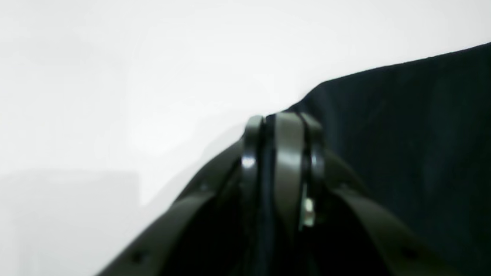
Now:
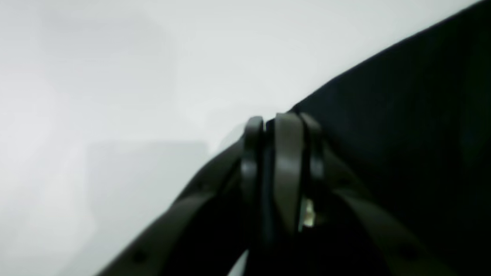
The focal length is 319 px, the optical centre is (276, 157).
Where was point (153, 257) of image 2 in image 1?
on the gripper
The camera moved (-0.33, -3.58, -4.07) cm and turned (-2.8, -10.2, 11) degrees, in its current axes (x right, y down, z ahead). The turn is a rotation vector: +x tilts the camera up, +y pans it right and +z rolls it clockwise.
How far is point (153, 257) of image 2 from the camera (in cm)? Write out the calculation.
Match in image 1: it moves with the camera, so can't triangulate
Depth by eye ≈ 6.2 cm
